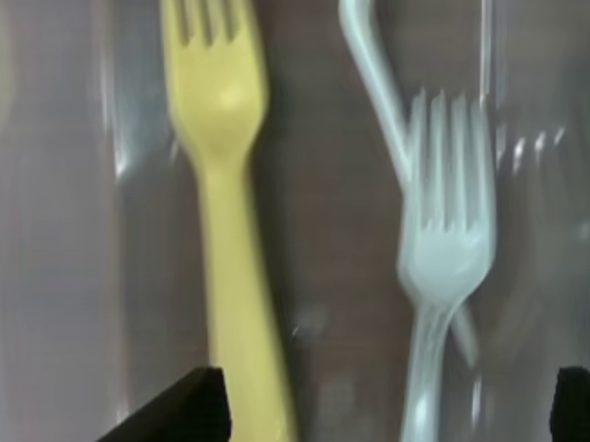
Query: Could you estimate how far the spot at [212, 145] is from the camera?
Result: That's 17.0 cm.
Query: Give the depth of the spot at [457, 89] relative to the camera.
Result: I'd estimate 17.6 cm.
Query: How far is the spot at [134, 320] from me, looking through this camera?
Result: Around 18.8 cm.
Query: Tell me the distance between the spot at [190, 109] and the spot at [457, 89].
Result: Estimated: 8.0 cm.
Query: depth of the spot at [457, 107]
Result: 17.7 cm.
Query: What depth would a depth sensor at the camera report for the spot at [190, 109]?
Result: Roughly 16.8 cm from the viewpoint.
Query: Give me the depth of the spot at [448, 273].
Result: Estimated at 18.0 cm.
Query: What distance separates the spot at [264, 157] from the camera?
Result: I'd say 17.9 cm.
